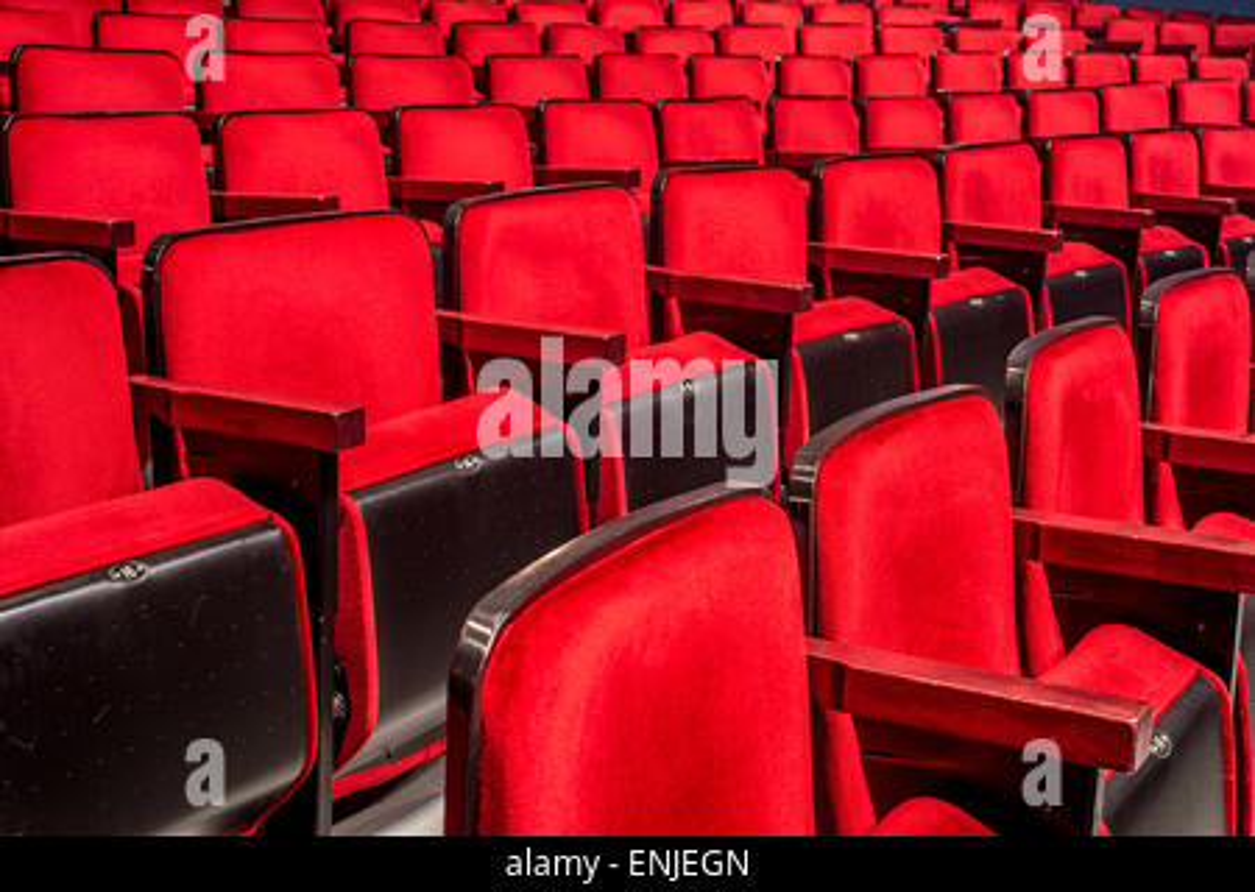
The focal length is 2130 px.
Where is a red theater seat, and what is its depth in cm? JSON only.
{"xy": [391, 458], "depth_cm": 266.3}
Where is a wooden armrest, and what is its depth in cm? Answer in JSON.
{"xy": [980, 703], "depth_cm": 207.4}
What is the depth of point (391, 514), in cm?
256.5
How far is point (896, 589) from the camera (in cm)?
229.0
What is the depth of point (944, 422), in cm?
236.0
